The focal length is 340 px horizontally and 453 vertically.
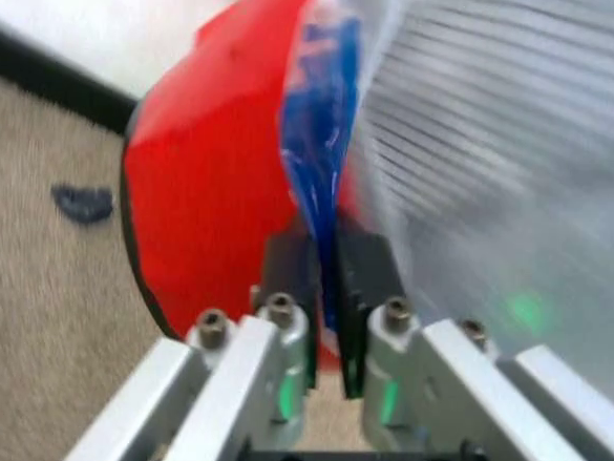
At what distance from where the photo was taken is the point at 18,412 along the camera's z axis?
0.879ft

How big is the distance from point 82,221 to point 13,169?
0.243 feet

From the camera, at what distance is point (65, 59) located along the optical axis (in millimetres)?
383

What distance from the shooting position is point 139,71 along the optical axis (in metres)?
0.42

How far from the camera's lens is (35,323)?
0.30m

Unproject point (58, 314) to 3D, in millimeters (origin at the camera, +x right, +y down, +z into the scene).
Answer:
(-241, 61, 321)

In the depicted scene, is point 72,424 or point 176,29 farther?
point 176,29

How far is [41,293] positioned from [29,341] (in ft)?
0.12

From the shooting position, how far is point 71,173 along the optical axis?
0.39 meters

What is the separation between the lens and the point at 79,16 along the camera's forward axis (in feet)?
1.18

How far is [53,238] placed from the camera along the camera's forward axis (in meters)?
0.34

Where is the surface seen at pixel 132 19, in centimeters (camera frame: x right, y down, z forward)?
(-20.0, -18.2, 38.1)

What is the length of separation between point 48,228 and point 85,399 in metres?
0.14

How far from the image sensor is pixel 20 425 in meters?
0.27

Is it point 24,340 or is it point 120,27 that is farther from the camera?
point 120,27

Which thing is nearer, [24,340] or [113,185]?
[24,340]

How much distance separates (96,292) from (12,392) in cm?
10.0

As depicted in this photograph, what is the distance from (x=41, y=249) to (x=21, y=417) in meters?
0.12

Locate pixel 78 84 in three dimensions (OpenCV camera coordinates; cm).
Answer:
(-27.8, -13.3, 40.1)

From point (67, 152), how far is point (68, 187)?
1.54 inches

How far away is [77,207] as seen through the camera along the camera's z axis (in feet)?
1.23
